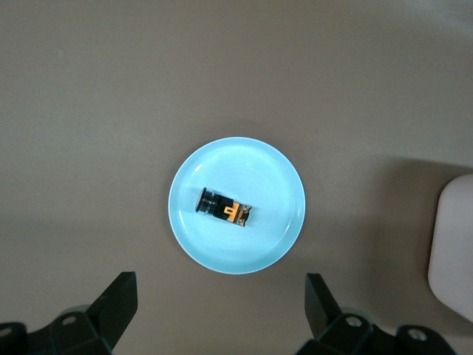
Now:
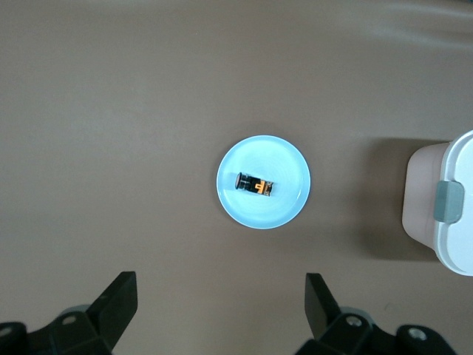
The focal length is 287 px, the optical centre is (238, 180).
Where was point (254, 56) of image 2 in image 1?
[240, 28]
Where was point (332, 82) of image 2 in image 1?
[344, 75]
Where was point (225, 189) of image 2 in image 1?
[180, 211]
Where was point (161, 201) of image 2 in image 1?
[84, 220]
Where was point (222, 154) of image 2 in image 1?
[181, 160]
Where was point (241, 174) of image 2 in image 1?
[205, 190]
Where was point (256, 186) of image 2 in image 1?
[226, 209]
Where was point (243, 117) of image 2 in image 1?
[217, 109]
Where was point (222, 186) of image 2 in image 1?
[176, 206]
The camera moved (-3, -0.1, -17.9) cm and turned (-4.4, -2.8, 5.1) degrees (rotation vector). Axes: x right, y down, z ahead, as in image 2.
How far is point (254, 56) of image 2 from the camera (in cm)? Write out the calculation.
Same point in image 1: (240, 28)
Lens distortion: small
Without the rotation = (240, 28) rotated by (4.4, 2.8, -5.1) degrees = (239, -2)
Shift in y = -2 − 56 = -58 px
Pixels from centre = -2 − 180 = -182 px
Depth = (focal length × move down − pixels from centre × move ahead) / shift = (287 × (-0.1) − (-182) × (-17.9)) / (-58) = (-28.7 − 3257.8) / (-58) = -3286.5 / (-58) = 56.7 cm
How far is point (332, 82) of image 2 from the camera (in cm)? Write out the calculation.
Same point in image 1: (344, 75)
Lens distortion: small
Without the rotation = (344, 75) rotated by (4.4, 2.8, -5.1) degrees = (353, 37)
Shift in y = 37 − 82 = -45 px
Pixels from centre = 37 − 180 = -143 px
Depth = (focal length × move down − pixels from centre × move ahead) / shift = (287 × (-0.1) − (-143) × (-17.9)) / (-45) = (-28.7 − 2559.7) / (-45) = -2588.4 / (-45) = 57.5 cm
